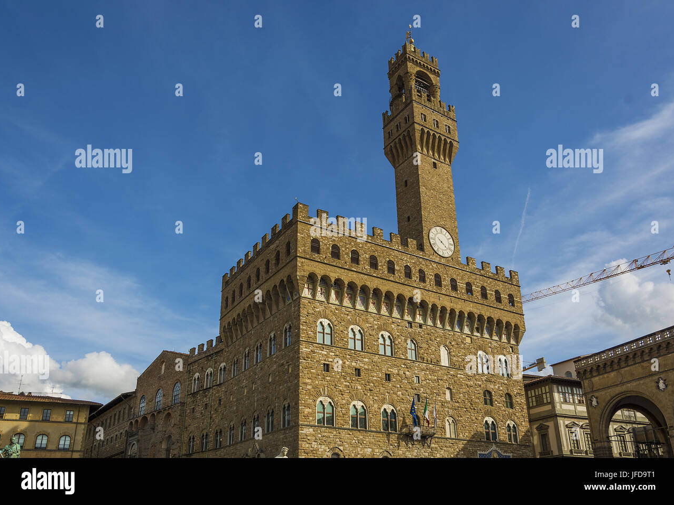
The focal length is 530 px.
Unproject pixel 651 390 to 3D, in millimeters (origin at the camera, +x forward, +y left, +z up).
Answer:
(36412, -21825, -9590)

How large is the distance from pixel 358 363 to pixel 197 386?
19.9 m

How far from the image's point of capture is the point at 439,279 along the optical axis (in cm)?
4301

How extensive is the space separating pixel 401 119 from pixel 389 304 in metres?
19.2

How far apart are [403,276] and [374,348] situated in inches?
255

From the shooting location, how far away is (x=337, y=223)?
39.2m

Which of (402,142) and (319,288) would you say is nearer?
(319,288)

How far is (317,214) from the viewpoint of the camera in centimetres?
3860

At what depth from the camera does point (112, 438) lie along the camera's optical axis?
67.8 meters

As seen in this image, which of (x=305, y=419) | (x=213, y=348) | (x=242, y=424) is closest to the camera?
(x=305, y=419)

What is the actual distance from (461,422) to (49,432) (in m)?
53.8

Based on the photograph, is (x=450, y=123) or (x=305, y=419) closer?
(x=305, y=419)

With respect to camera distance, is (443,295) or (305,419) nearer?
(305,419)

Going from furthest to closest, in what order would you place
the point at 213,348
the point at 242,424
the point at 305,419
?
the point at 213,348 > the point at 242,424 > the point at 305,419

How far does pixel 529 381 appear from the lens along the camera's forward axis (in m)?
56.3

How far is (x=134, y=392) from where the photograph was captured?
63752mm

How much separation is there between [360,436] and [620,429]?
32.6m

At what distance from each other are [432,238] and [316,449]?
20368mm

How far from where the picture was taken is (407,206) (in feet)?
154

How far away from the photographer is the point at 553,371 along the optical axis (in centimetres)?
6961

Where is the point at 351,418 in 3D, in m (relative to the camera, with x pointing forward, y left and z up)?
(34.34, -0.94, -10.83)

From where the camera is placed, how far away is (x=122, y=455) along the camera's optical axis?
60909 millimetres

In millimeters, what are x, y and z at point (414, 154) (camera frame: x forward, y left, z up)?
(47326, -7004, 8832)
